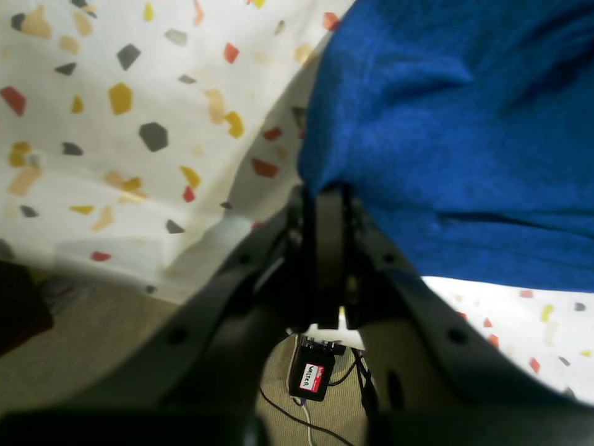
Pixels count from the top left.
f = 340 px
In this photo, of point (333, 35) and point (552, 341), the one closer to the camera is point (333, 35).
From point (552, 341) to point (146, 203) it is 9.9 inches.
Point (164, 239) is at a depth of 7.0 inches.
The extra depth of point (322, 406) over point (70, 106) is 32.2 inches.
A string stretched from point (333, 35) to point (429, 57) would measure 1.9 inches.
